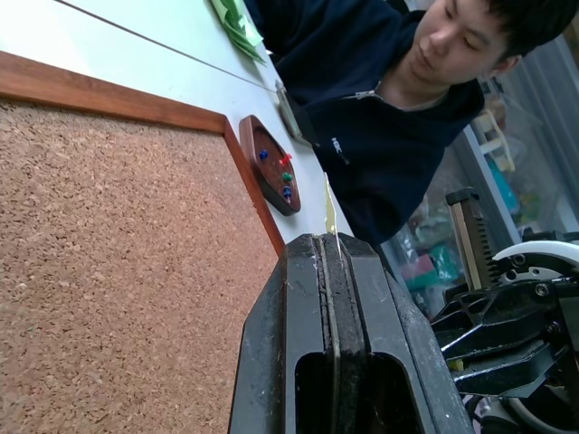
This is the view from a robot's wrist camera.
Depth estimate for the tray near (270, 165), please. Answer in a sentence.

Seen from the camera, the tray near (270, 165) lies at a depth of 0.364 m.

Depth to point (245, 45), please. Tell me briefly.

The image puts point (245, 45) at a depth of 0.452 m.

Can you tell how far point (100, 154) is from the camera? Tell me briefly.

The camera sees point (100, 154) at a depth of 0.154 m.

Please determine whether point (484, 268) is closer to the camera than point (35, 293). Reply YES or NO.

NO

